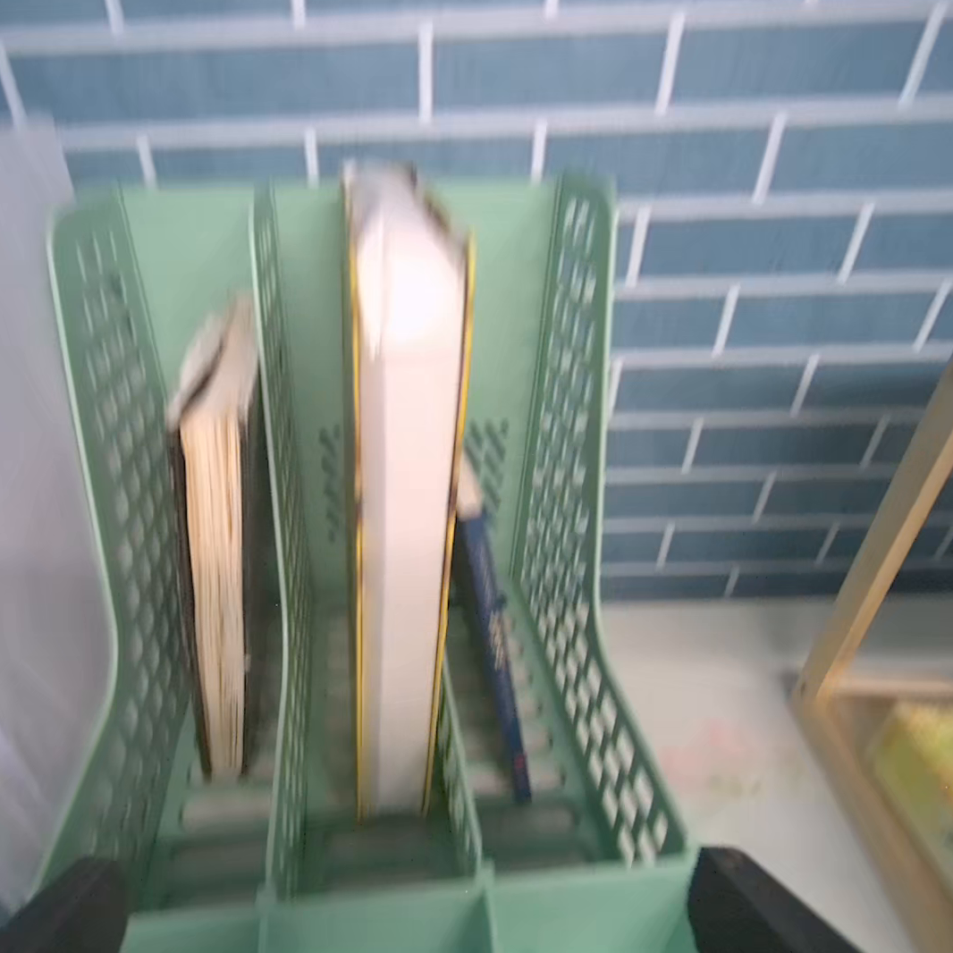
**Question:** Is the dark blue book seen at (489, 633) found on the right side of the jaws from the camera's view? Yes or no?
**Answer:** Yes.

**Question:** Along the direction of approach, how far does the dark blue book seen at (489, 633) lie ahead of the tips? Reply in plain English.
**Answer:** To be level with the dark blue book seen at (489, 633), the gripper must still advance 0.149 m.

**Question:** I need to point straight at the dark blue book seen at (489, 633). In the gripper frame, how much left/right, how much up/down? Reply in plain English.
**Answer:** Aligning the claw with the dark blue book seen at (489, 633) in the gripper's own frame takes 0.036 m right and 0.071 m down.

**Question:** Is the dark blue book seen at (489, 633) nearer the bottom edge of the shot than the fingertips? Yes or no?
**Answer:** No.

